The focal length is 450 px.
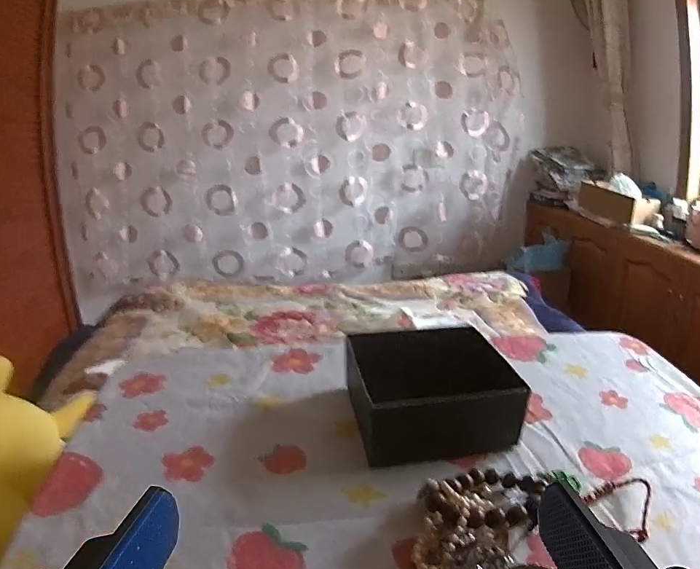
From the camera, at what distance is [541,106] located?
2.151 m

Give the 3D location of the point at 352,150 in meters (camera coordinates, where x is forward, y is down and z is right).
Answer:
(2.106, -0.651, 0.012)

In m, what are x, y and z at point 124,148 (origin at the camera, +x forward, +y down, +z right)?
(1.910, -0.693, -1.076)

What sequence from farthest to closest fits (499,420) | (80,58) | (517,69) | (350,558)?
1. (517,69)
2. (80,58)
3. (499,420)
4. (350,558)

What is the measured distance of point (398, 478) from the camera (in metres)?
0.306

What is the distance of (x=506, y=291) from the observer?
55.96 inches

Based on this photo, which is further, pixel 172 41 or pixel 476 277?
pixel 172 41

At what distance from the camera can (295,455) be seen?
33.2cm

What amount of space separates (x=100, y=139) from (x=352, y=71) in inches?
48.98

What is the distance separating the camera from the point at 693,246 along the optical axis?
1.423 metres

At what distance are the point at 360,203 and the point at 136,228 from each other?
1108mm

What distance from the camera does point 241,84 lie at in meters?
1.926

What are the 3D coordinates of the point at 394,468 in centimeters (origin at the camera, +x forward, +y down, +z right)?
(31.6, 13.8, 3.4)

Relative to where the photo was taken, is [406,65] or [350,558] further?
[406,65]

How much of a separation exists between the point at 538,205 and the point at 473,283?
0.956 meters

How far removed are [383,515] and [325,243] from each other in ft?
6.525

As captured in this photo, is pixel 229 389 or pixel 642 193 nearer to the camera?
pixel 229 389

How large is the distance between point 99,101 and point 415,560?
2.289 meters

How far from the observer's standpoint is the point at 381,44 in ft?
6.413

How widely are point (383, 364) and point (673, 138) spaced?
207.6 cm

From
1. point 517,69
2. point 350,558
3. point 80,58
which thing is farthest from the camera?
point 517,69

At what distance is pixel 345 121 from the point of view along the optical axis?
2.058 meters

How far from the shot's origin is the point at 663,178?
5.690 feet
